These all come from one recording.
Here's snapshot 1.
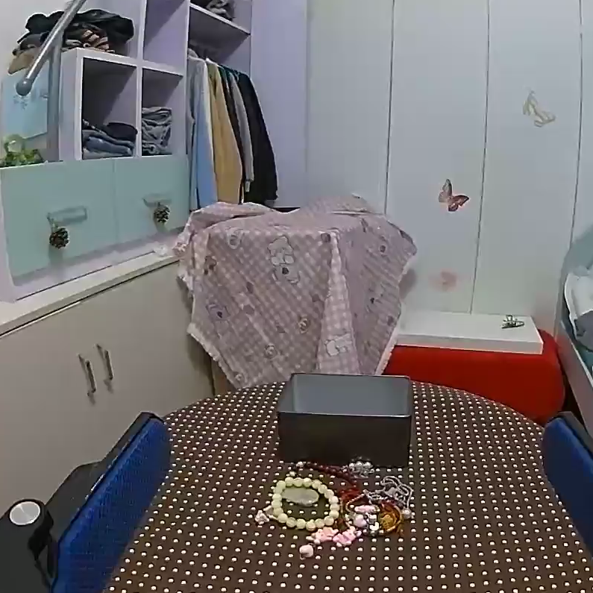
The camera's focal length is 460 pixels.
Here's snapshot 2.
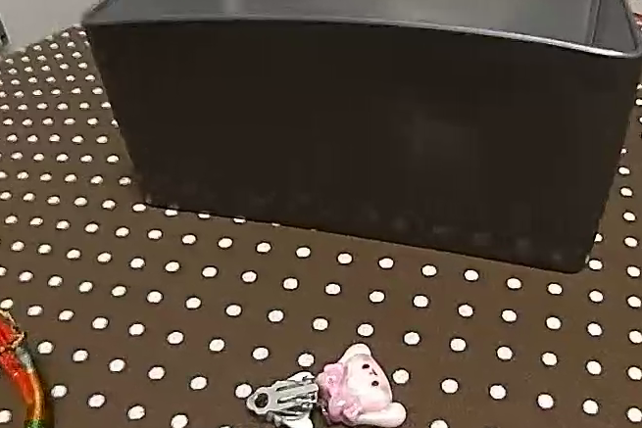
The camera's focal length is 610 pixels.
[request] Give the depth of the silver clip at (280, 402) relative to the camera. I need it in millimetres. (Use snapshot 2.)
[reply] Somewhere near 136 mm.
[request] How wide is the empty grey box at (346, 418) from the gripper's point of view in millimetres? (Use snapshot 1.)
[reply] Maybe 140 mm.
